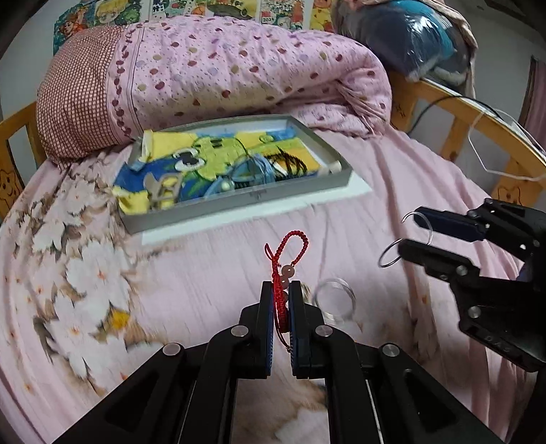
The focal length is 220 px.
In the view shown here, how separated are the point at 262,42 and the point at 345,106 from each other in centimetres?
27.3

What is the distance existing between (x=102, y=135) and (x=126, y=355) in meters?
0.445

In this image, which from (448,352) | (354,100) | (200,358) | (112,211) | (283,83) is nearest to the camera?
(200,358)

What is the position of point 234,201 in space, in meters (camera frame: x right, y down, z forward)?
(-0.050, -0.026, 0.278)

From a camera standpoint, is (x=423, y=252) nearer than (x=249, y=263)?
Yes

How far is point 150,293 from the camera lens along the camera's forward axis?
7.39 inches

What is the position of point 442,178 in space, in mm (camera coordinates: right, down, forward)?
(371, -100, 372)

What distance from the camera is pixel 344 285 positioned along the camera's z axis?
21.8 cm

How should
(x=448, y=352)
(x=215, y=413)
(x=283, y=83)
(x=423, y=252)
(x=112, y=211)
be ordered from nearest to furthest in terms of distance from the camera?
(x=215, y=413), (x=423, y=252), (x=448, y=352), (x=112, y=211), (x=283, y=83)

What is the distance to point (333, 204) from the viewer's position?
1.026ft

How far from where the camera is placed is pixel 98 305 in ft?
0.543

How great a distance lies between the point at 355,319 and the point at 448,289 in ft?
0.475

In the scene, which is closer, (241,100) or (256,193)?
(256,193)

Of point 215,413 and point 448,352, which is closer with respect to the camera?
point 215,413

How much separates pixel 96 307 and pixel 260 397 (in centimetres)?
18.7

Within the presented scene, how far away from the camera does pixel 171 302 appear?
18.5cm

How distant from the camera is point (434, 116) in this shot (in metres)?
0.428

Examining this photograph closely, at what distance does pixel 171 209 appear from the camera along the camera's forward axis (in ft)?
0.802

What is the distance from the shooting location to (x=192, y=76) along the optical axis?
0.338 meters

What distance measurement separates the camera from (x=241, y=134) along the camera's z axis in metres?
0.447

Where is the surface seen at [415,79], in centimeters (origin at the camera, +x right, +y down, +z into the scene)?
(37.9, -39.2, 40.5)

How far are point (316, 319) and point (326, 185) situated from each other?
0.876 ft

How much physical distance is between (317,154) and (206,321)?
35.5cm
